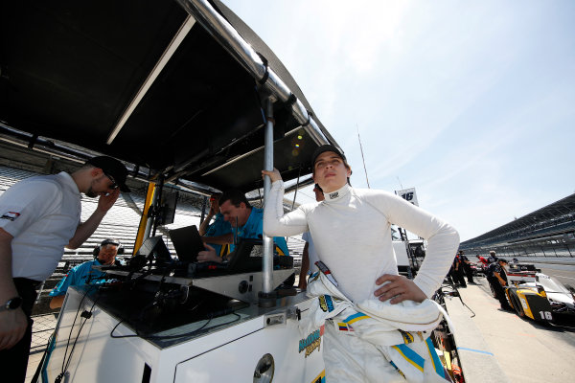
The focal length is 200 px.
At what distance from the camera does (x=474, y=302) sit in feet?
24.9

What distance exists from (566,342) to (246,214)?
268 inches

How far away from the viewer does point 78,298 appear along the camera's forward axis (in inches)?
59.6

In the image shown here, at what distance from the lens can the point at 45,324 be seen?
154 inches

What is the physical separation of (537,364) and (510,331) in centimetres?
181

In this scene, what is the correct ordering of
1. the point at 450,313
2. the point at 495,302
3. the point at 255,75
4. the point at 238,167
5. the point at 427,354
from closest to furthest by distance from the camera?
1. the point at 427,354
2. the point at 255,75
3. the point at 238,167
4. the point at 450,313
5. the point at 495,302

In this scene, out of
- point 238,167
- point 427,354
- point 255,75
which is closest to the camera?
point 427,354

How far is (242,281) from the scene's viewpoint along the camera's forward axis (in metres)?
1.29

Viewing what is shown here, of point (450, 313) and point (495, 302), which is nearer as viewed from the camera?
point (450, 313)

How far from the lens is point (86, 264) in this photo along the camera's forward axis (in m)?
2.92

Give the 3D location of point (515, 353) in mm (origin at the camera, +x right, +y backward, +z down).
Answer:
(4140, -3729, 2955)

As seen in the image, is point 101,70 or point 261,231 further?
point 261,231

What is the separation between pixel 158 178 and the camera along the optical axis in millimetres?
2803

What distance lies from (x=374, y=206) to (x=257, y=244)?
2.68ft

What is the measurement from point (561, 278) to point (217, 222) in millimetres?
22984

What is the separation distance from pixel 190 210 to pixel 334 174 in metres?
13.8

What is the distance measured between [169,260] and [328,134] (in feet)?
6.21

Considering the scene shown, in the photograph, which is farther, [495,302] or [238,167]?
[495,302]

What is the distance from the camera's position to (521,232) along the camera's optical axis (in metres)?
34.7

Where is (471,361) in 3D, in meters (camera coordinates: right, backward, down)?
(2.79, -3.12, 2.59)

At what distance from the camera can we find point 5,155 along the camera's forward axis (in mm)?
8297

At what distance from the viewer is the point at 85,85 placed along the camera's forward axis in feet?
5.33

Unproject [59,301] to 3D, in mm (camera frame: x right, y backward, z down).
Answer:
(-3093, -2785, 1491)
